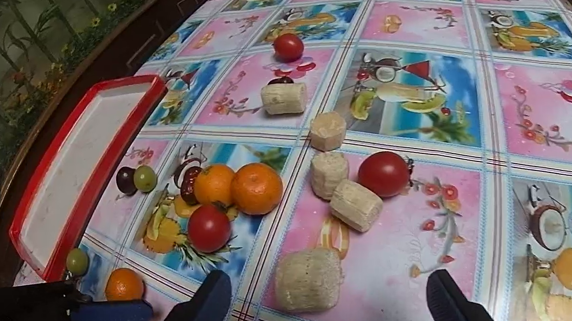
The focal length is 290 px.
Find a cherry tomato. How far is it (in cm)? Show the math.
Pixel: (384, 173)
Edge pixels: (364, 160), (405, 186)
Span in pixels = sqrt((405 - 364)^2 + (186 - 160)^2) = 49 px
Actual span: about 3.1 cm
Depth = focal length * actual span / span in pixels = 290 * 3.1 / 49 = 18.3 cm
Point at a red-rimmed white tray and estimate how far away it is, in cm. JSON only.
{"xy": [81, 158], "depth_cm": 30.8}
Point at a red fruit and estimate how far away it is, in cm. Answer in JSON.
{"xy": [289, 47], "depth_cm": 28.2}
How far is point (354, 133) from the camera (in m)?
0.228
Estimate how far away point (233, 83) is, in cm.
30.5
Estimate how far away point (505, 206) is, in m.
0.171
